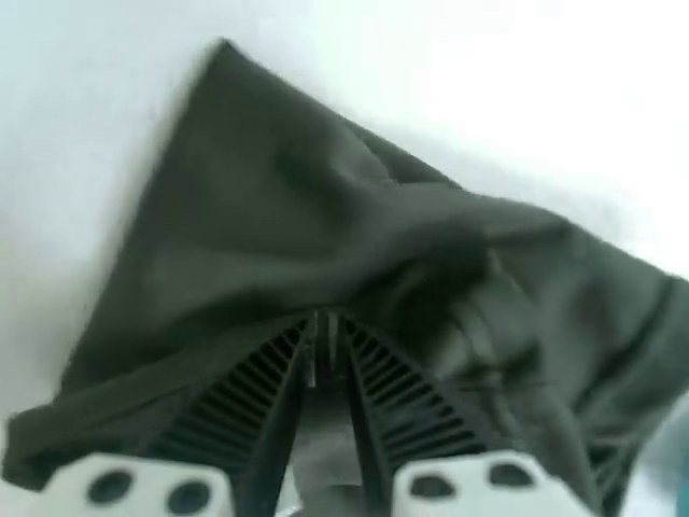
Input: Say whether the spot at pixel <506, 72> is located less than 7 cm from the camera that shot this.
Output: No.
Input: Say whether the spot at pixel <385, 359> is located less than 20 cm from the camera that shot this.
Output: Yes.
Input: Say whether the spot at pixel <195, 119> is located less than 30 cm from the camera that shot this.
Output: Yes.
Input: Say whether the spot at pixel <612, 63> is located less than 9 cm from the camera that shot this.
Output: No.
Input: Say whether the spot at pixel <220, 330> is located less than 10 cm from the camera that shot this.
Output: No.
